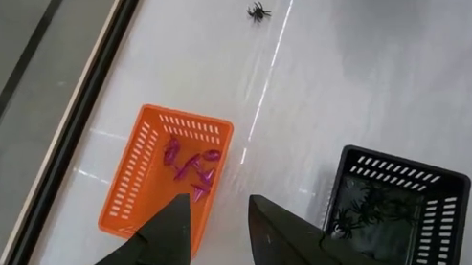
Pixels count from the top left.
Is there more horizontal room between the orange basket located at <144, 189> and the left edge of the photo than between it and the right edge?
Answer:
no
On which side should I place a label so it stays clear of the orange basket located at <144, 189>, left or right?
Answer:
right
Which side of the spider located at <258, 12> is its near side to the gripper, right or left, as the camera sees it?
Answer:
left
